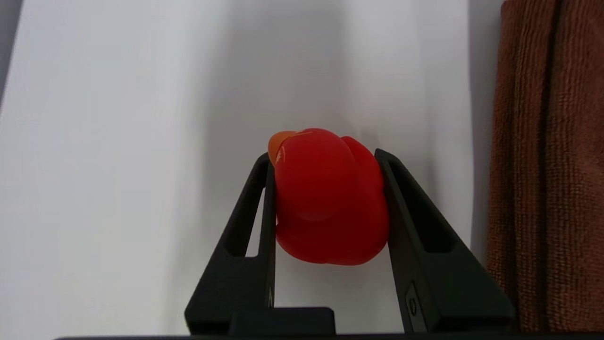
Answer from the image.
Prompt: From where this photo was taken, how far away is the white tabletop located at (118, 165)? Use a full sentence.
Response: Looking through the camera, the white tabletop located at (118, 165) is about 154 mm away.

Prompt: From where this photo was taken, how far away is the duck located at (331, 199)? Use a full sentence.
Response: Looking through the camera, the duck located at (331, 199) is about 93 mm away.

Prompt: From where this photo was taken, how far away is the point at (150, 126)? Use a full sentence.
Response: Looking through the camera, the point at (150, 126) is about 156 mm away.

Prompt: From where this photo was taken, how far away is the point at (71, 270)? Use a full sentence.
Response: Looking through the camera, the point at (71, 270) is about 147 mm away.

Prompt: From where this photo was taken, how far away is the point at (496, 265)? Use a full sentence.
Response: Looking through the camera, the point at (496, 265) is about 119 mm away.

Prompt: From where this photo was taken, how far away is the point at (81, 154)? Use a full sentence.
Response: Looking through the camera, the point at (81, 154) is about 157 mm away.

